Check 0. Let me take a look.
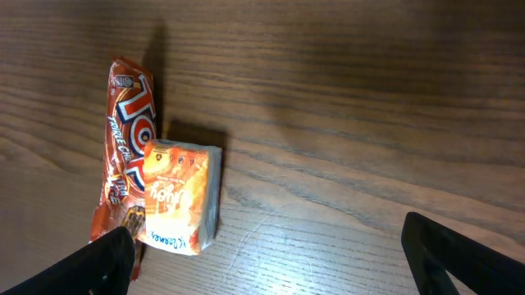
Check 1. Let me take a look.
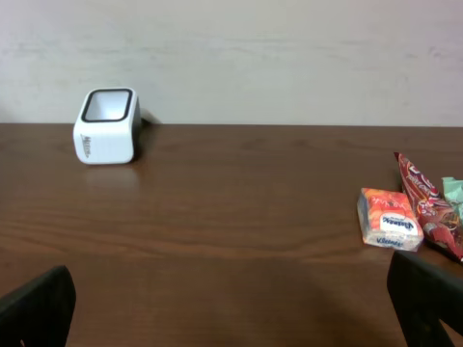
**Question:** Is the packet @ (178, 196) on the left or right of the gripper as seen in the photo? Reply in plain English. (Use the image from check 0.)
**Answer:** Left!

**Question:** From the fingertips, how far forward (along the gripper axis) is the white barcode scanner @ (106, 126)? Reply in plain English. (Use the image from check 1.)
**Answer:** 377mm ahead.

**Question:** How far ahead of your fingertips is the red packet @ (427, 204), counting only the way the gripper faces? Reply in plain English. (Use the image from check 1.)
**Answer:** About 247mm along the axis.

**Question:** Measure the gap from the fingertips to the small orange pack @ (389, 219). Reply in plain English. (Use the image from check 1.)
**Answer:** It measures 290mm.

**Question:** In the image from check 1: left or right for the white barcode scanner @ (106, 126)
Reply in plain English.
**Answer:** I'd say left.

